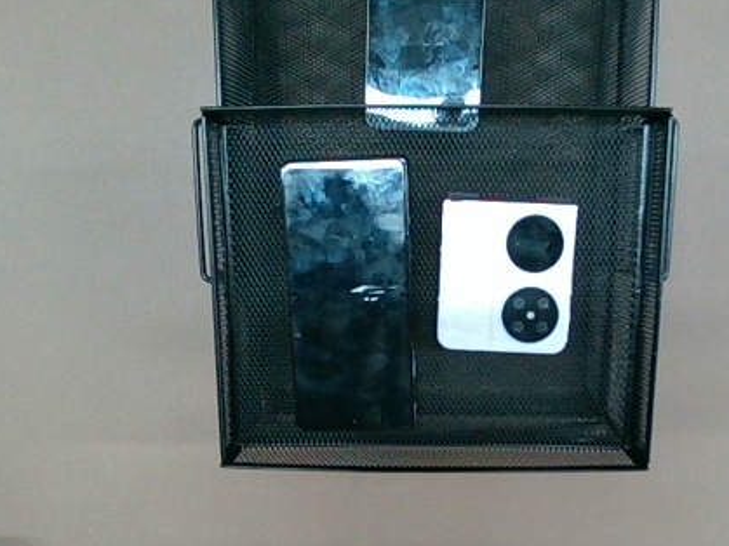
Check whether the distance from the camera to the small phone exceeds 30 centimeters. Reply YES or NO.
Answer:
YES
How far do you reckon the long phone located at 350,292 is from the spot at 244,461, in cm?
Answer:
about 11.5 centimeters
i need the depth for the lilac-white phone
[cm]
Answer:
about 37.3 centimeters
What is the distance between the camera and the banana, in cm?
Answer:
I don't see a banana.
